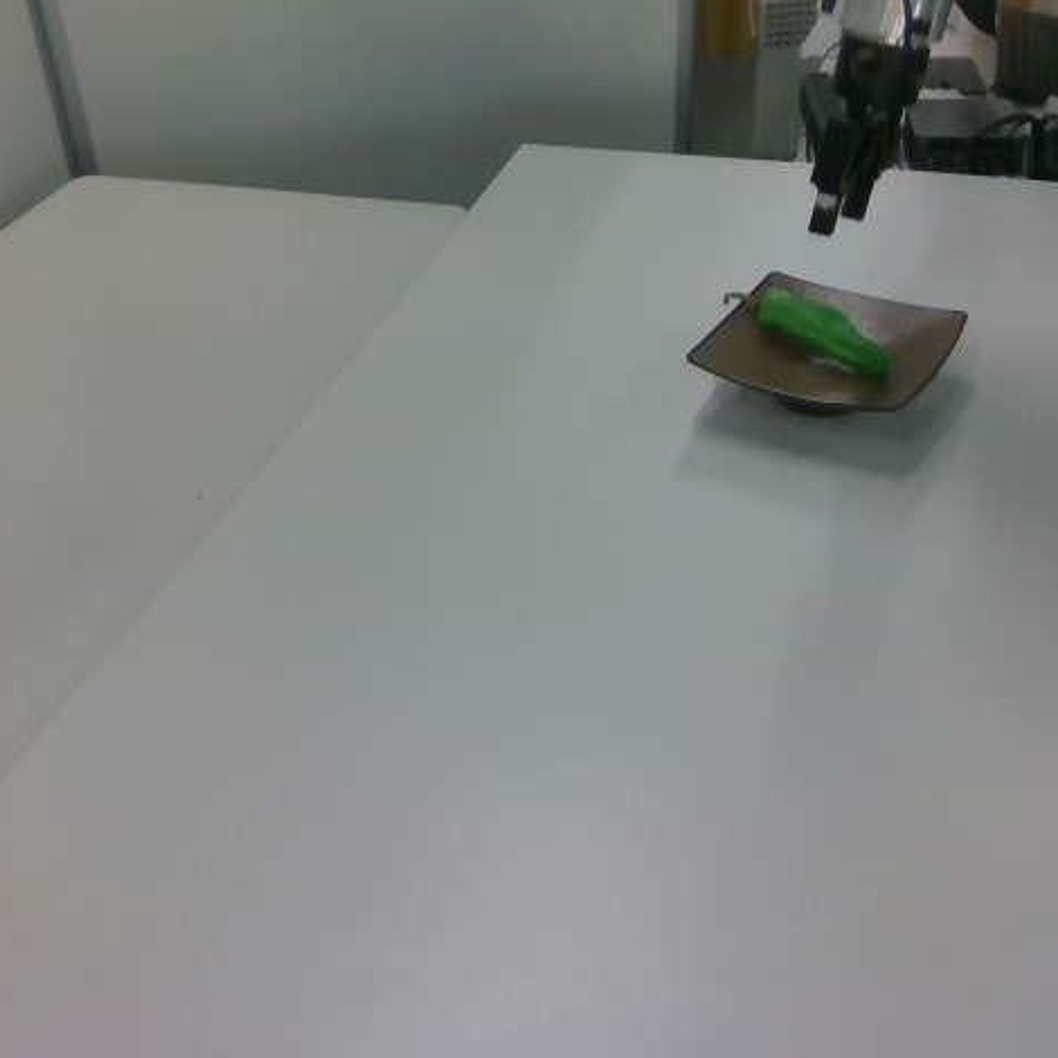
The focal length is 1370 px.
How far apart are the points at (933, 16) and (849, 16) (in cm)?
6.8
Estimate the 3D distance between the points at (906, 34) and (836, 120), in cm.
8.6
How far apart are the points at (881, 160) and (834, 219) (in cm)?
9.0
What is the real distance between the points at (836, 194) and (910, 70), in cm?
11.6
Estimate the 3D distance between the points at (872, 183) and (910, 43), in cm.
14.6
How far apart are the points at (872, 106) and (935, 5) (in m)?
0.092
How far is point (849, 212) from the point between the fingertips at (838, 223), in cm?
4.4
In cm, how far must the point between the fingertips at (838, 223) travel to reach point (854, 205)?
4.4
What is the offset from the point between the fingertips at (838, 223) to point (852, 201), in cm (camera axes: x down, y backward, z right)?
-2.8, -3.0, 2.1
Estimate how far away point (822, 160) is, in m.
1.181
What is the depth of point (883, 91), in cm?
117.2
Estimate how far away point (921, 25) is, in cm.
113.3
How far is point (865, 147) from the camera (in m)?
1.199
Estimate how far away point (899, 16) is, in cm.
113.9
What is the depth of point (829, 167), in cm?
120.5
